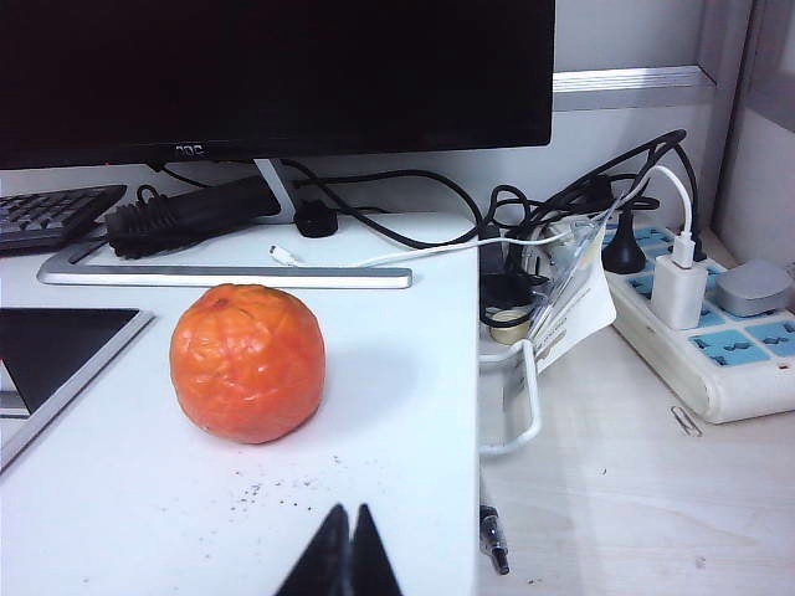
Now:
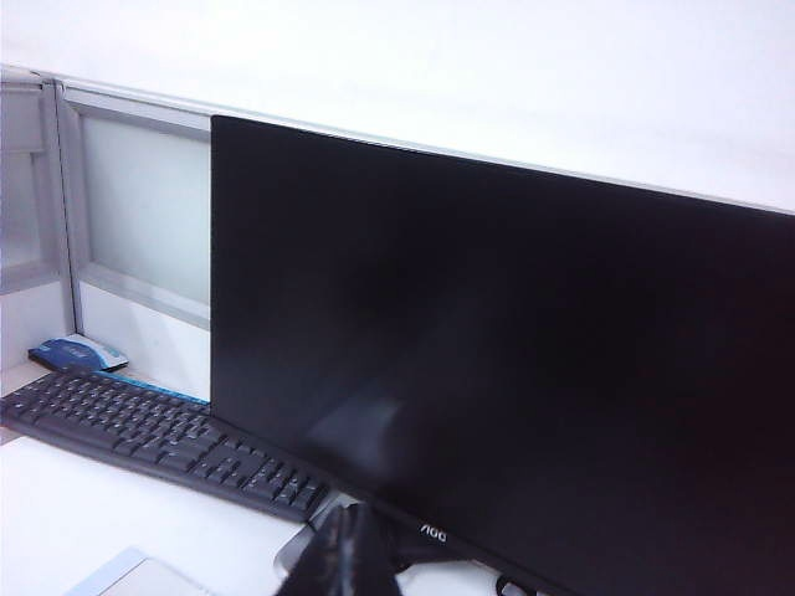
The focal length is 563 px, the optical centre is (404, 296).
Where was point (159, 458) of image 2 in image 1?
out of view
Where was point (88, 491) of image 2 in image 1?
out of view
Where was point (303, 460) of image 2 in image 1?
[26, 153]
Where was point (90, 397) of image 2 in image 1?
out of view
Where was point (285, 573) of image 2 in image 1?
[50, 278]
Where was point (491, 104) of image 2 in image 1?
out of view
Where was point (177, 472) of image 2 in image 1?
out of view
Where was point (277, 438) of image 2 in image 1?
out of view
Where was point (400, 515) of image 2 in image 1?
[150, 157]
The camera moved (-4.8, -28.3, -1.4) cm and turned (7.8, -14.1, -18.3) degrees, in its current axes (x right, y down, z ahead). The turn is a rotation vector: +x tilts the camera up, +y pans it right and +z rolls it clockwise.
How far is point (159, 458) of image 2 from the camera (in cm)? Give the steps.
Same point in image 1: out of view, so can't triangulate
Estimated depth ~ 63.6 cm
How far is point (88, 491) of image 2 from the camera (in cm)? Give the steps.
Same point in image 1: out of view, so can't triangulate
Estimated depth ~ 61.2 cm
